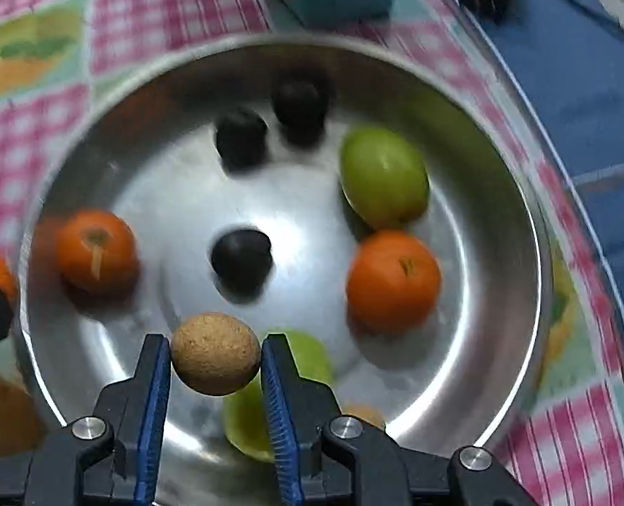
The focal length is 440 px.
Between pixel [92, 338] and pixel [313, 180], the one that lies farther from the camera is pixel [313, 180].
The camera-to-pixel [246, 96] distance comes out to 0.219m.
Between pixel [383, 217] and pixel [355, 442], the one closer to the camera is pixel [355, 442].
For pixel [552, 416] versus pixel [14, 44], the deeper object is pixel [14, 44].
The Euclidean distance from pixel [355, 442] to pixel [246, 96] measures 0.189m.
